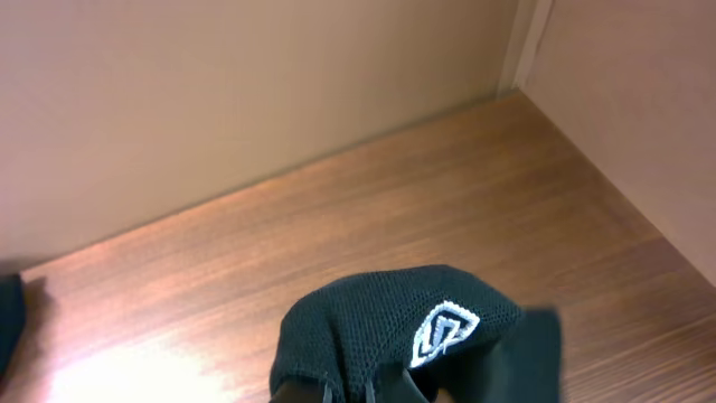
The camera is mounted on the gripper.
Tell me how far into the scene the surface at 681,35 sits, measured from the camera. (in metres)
0.440
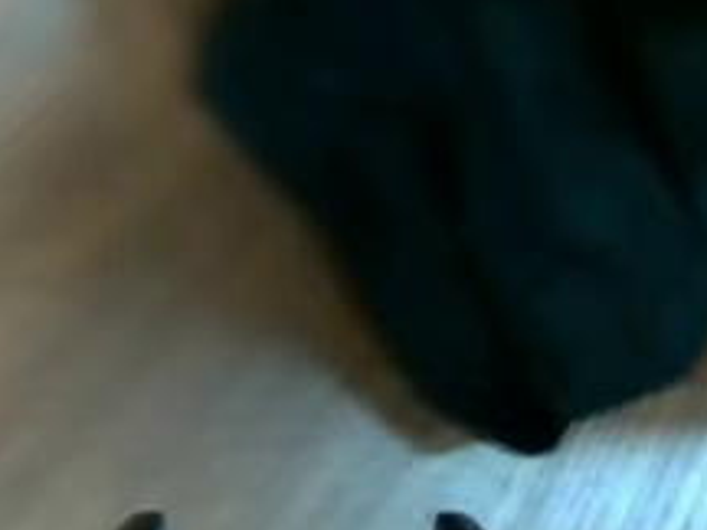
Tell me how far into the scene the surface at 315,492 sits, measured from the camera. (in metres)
0.247
